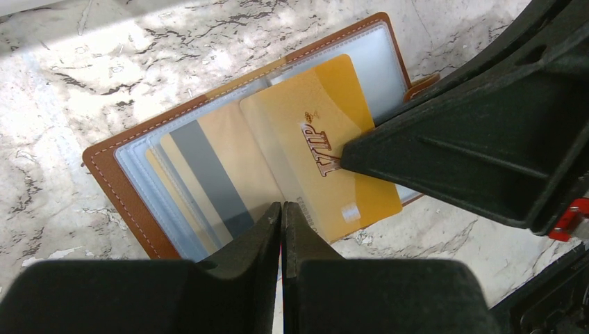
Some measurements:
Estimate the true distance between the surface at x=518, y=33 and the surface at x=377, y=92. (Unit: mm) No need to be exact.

approx 61 millimeters

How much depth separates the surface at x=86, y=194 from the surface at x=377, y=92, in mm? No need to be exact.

Approximately 26 millimeters.

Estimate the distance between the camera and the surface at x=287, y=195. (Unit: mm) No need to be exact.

150 millimeters.

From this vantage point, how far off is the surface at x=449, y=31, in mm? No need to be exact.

Maybe 193 millimeters.

